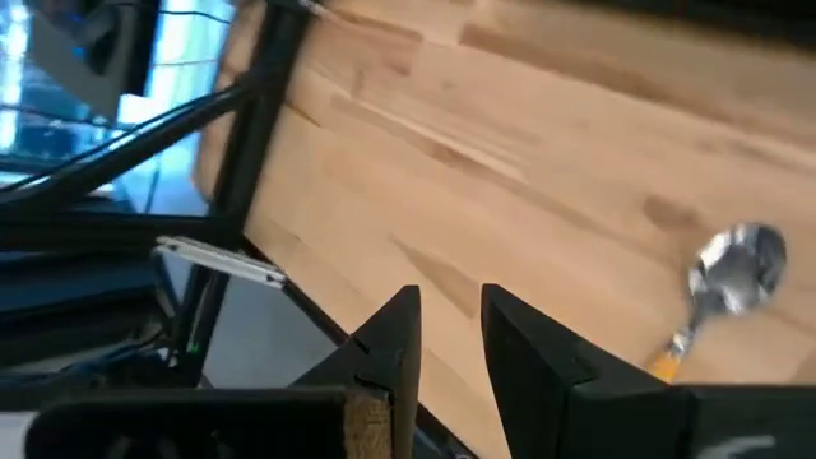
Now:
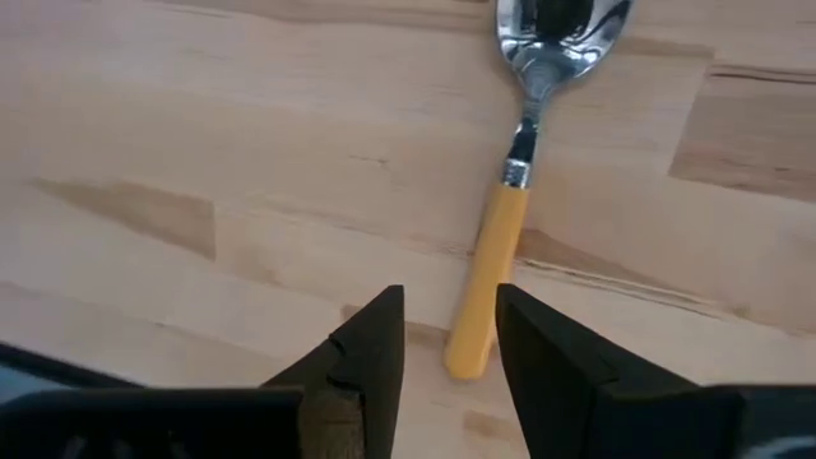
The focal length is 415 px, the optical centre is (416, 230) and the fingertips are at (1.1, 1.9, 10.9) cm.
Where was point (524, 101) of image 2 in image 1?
[694, 314]
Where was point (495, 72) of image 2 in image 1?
[680, 292]
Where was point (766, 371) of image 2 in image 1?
out of view
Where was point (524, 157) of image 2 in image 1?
[683, 344]
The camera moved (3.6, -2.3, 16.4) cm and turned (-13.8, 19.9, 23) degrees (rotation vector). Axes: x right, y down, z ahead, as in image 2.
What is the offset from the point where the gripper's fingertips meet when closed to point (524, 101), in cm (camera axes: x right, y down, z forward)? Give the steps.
In image 1: (694, 314)
Lens distortion: small
With the camera's turn undone = (694, 314) rotated by (13.8, -19.9, -23) degrees = (513, 137)
Parallax in y = 137 - 101 = 36 px
Pixels from centre = 137 - 230 = -93 px
Depth = (focal length * move down - pixels from centre * move ahead) / parallax = (415 * (-2.3) - (-93) * 16.4) / 36 = (-954.5 - (-1525.2)) / 36 = 570.7 / 36 = 15.9 cm
Right of the camera = (x - centre x) * depth / focal length = (524 - 416) * 15.9 / 415 = 4.1 cm
Down from the camera = (y - centre y) * depth / focal length = (101 - 230) * 15.9 / 415 = -4.9 cm
Offset = (right, down, depth) - fingertips = (4.1, -4.9, 15.9) - (1.1, 1.9, 10.9) = (3.0, -6.8, 5.0) cm
Between the fingers? no
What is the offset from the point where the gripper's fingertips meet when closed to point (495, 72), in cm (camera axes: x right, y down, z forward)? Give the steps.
In image 1: (680, 292)
Lens distortion: small
With the camera's turn undone = (680, 292) rotated by (13.8, -19.9, -23) degrees = (498, 123)
Parallax in y = 123 - 72 = 51 px
Pixels from centre = 123 - 230 = -107 px
Depth = (focal length * move down - pixels from centre * move ahead) / parallax = (415 * (-2.3) - (-107) * 16.4) / 51 = (-954.5 - (-1754.8)) / 51 = 800.3 / 51 = 15.7 cm
Right of the camera = (x - centre x) * depth / focal length = (495 - 416) * 15.7 / 415 = 3.0 cm
Down from the camera = (y - centre y) * depth / focal length = (72 - 230) * 15.7 / 415 = -6.0 cm
Offset = (right, down, depth) - fingertips = (3.0, -6.0, 15.7) - (1.1, 1.9, 10.9) = (1.9, -7.9, 4.8) cm
Between the fingers? no
